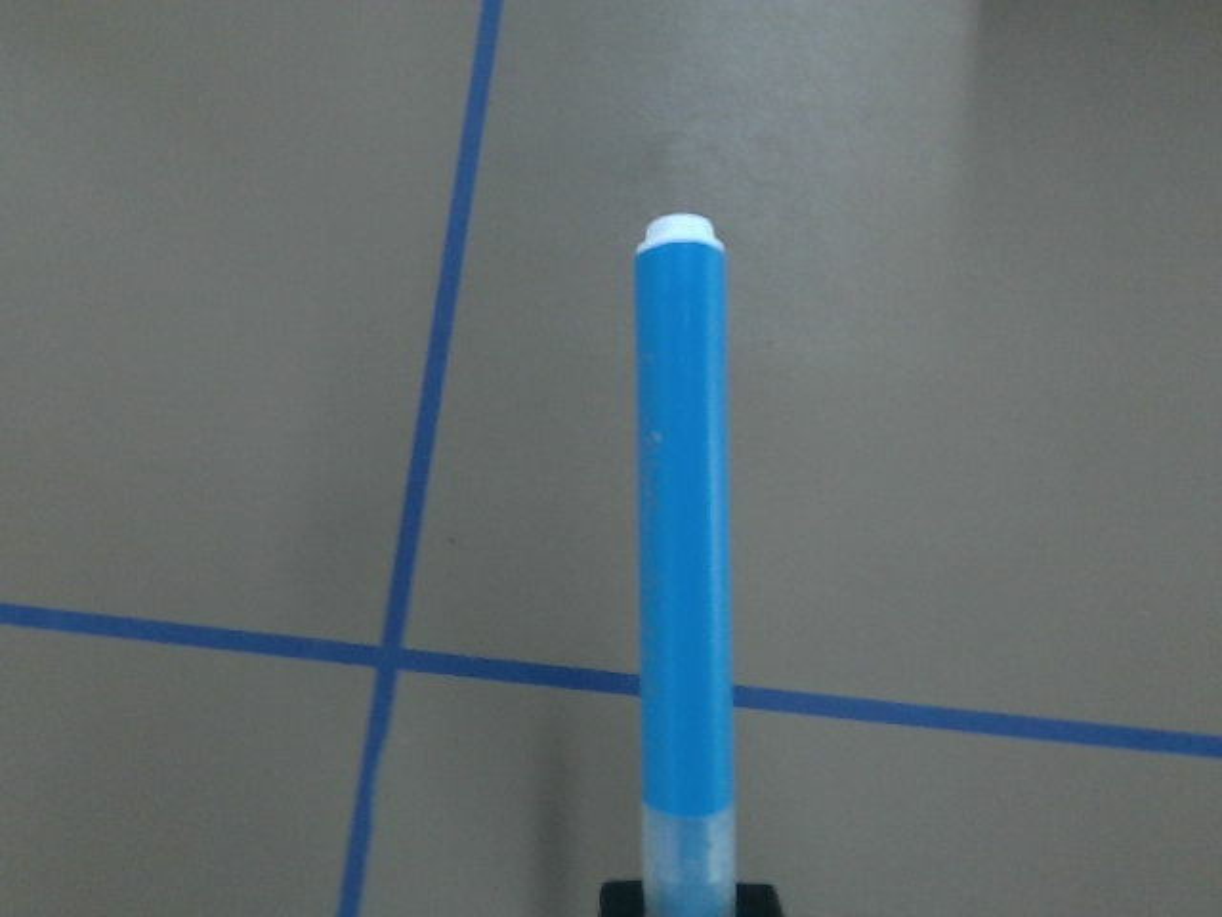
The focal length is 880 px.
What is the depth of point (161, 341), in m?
0.428
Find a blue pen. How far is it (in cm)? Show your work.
Pixel: (680, 256)
Edge pixels: (640, 566), (727, 565)
Apparent size = √((727 - 640)² + (566 - 565)²) = 87 px
Real size ≈ 1.7 cm
Distance = focal length × real size / apparent size = 880 × 1.7 / 87 = 17.2 cm
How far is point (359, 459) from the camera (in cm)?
41.9
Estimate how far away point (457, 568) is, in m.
0.413
